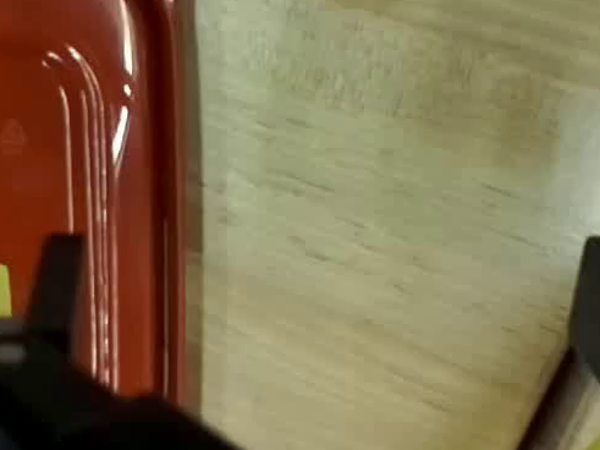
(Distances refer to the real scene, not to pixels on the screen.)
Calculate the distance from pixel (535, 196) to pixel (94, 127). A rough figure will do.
about 12 cm
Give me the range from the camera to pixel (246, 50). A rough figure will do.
about 24 cm
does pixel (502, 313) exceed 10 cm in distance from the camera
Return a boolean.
true
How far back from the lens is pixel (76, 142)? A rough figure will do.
about 24 cm
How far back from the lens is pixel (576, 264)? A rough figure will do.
about 25 cm
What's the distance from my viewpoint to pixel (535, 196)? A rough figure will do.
about 24 cm
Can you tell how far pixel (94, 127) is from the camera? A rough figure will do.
about 24 cm
